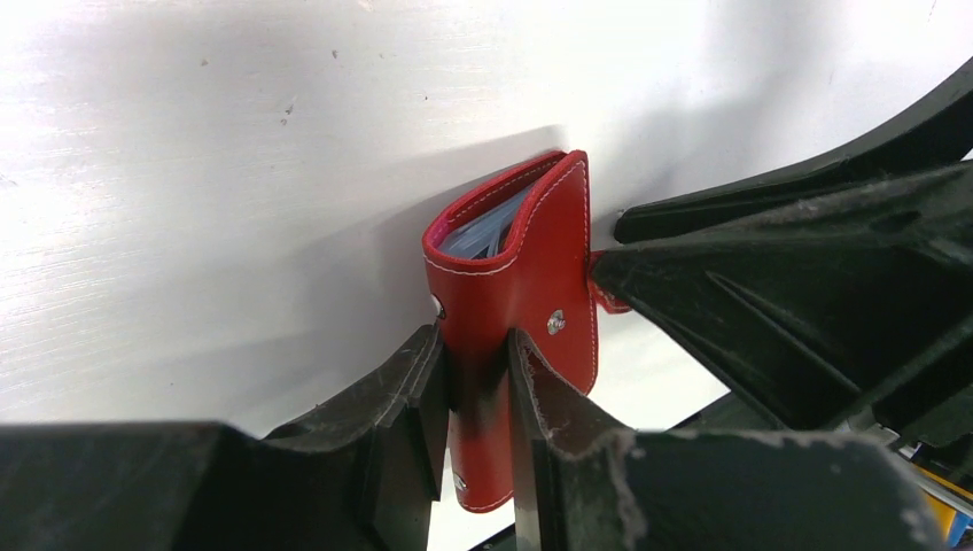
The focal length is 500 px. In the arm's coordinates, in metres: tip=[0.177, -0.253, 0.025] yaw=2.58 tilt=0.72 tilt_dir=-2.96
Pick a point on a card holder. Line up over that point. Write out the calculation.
Card holder: at (515, 287)
Going straight down, the gripper lands at: (445, 309)
Gap right in the image ≈ 0.001 m
Gap up in the image ≈ 0.023 m
Image right, in the arm's axes = (cos(yaw), sin(yaw)) = (cos(2.58), sin(2.58)) = (-0.846, 0.533)
Image up, in the arm's axes = (-sin(yaw), cos(yaw)) = (-0.533, -0.846)
Move = gap right × image right + gap up × image up = 0.001 × (-0.846, 0.533) + 0.023 × (-0.533, -0.846) = (-0.013, -0.019) m
New position = tip + move = (0.177, -0.253) + (-0.013, -0.019) = (0.164, -0.272) m
Length of the move = √((-0.013)² + (-0.019)²) = 0.023 m
Lined up already (within 0.02 m)? 0.023 ≥ 0.02, so no
